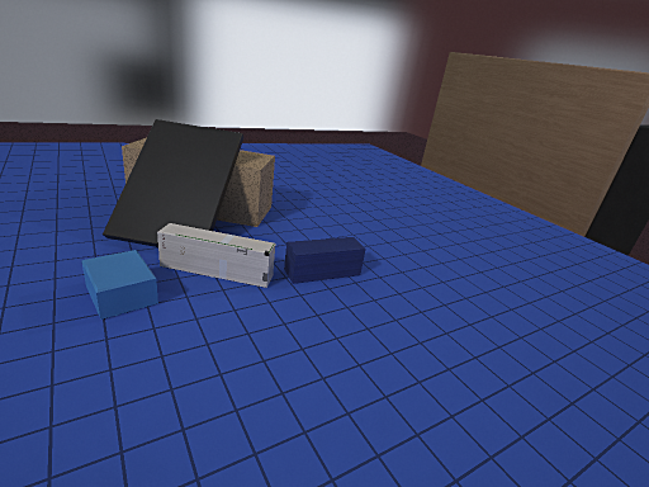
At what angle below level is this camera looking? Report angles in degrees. 27
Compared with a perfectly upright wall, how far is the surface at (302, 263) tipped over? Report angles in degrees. 0
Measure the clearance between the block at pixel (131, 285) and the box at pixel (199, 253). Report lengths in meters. 0.015
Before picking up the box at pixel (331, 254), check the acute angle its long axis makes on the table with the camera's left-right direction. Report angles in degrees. 24
